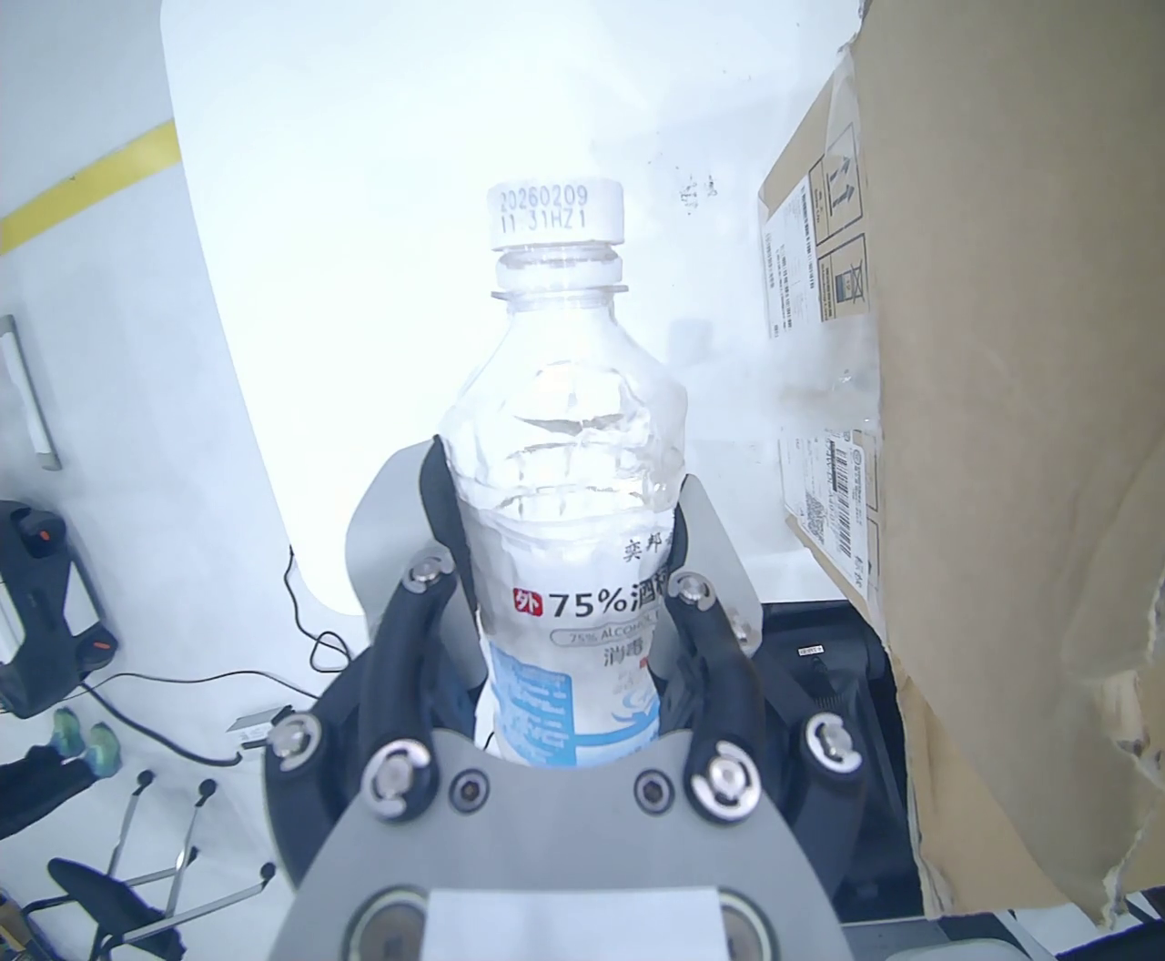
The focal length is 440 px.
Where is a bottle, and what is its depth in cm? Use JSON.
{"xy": [564, 408], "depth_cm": 9.2}
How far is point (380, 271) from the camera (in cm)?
33.6
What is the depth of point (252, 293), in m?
0.357
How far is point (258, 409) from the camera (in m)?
0.390
